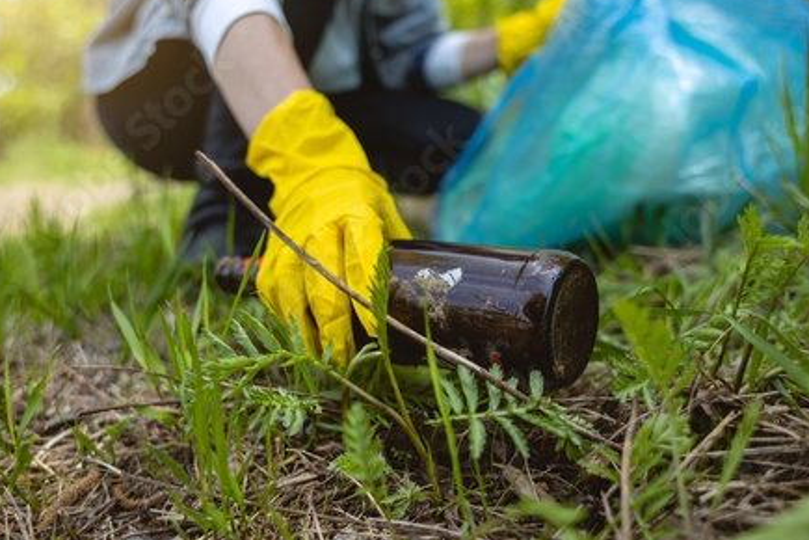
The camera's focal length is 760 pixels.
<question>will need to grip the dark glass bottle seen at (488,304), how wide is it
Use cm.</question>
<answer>5.9 cm</answer>
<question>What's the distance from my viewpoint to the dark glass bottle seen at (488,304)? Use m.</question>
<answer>0.376 m</answer>
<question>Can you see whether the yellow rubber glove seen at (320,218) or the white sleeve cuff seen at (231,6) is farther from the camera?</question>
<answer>the white sleeve cuff</answer>
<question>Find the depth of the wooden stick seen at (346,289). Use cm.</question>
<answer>36.3 cm</answer>
